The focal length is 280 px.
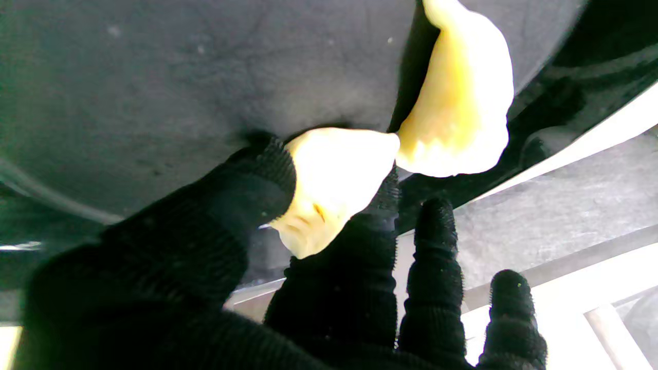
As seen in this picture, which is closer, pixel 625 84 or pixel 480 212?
pixel 625 84

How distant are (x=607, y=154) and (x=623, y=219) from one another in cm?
10.5

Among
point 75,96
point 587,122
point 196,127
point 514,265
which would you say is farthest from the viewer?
point 514,265

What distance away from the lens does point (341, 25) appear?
0.240 feet

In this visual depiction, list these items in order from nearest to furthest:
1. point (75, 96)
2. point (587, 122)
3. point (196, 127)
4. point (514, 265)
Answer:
point (75, 96)
point (196, 127)
point (587, 122)
point (514, 265)

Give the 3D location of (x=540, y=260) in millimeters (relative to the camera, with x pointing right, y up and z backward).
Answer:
(301, -109, -412)

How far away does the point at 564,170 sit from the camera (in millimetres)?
455

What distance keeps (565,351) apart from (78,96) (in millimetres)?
530

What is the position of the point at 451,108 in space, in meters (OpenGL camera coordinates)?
(0.040, 0.028, -0.098)

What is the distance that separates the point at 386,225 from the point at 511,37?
8.6cm

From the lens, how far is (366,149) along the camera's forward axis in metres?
0.116

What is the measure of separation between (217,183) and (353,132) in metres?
0.061

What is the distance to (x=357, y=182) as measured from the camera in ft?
0.379

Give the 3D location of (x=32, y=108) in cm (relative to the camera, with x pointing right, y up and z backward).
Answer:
(-6.8, 1.8, -6.2)

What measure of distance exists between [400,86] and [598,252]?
493mm

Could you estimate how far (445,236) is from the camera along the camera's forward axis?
5.43 inches

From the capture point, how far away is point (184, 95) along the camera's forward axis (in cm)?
7.4

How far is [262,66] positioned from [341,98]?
32 millimetres

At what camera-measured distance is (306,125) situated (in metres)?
0.106

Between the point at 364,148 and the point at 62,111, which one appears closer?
the point at 62,111

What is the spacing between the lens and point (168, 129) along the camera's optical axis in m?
0.083

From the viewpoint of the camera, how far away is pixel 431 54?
95 millimetres

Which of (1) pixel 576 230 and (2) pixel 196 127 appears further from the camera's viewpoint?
(1) pixel 576 230
